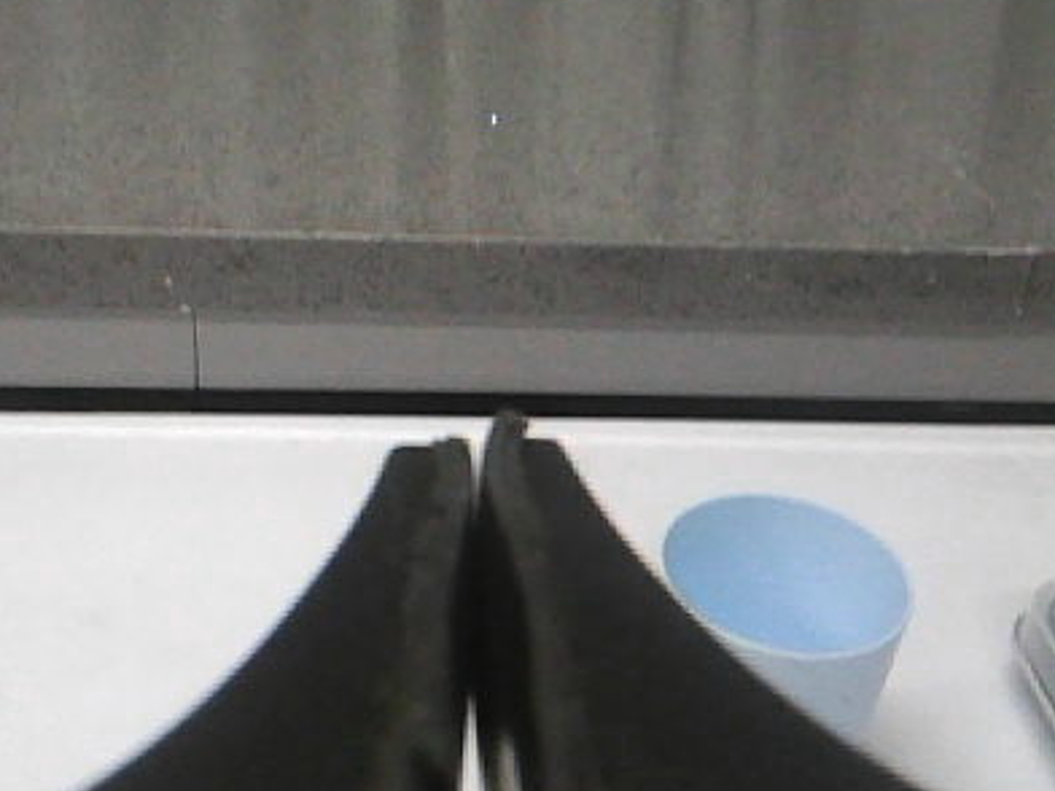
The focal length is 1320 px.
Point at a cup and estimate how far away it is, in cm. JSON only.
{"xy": [789, 585], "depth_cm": 44.0}
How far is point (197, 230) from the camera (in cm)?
57.1
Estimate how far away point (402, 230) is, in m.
0.578
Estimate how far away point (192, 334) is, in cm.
60.1
